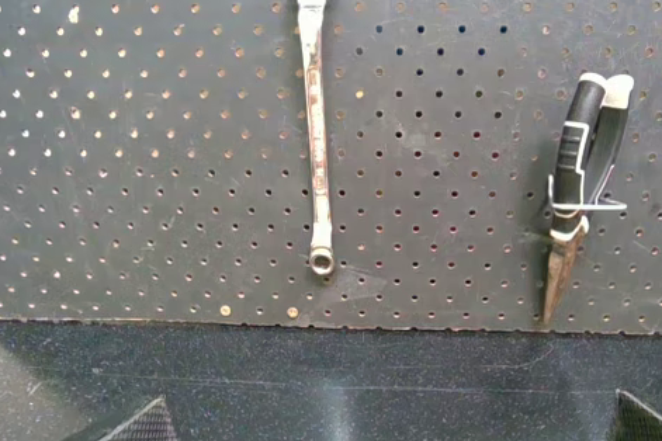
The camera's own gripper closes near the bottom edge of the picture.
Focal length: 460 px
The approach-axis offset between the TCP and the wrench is twenty-two centimetres.
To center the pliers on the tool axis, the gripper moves twelve centimetres right and three centimetres up.
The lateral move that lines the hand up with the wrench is six centimetres left.
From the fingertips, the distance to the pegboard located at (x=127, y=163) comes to thirty centimetres.
